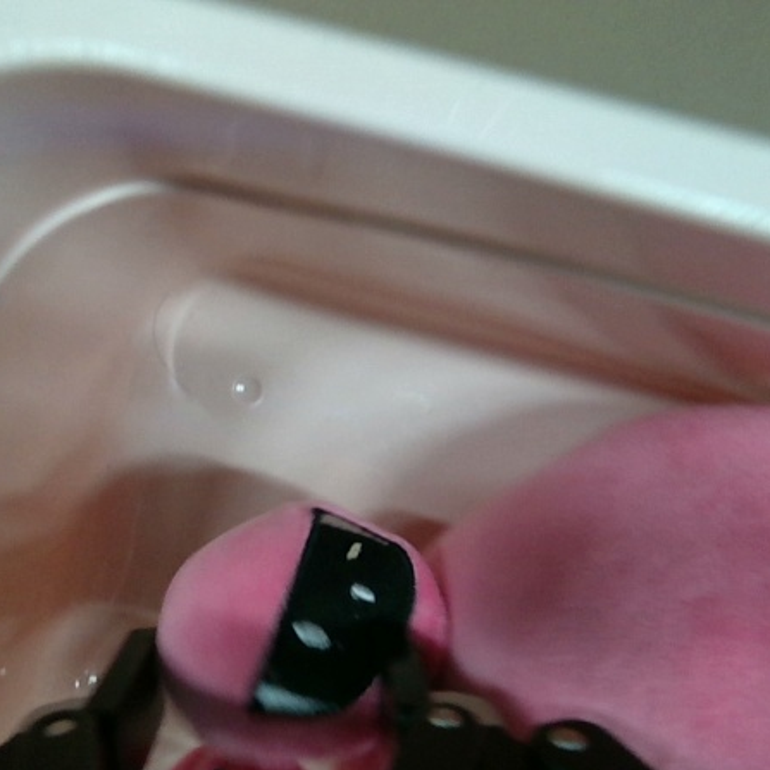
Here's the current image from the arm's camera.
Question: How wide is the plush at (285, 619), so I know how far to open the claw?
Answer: 6.3 cm

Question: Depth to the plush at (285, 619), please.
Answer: 14.0 cm

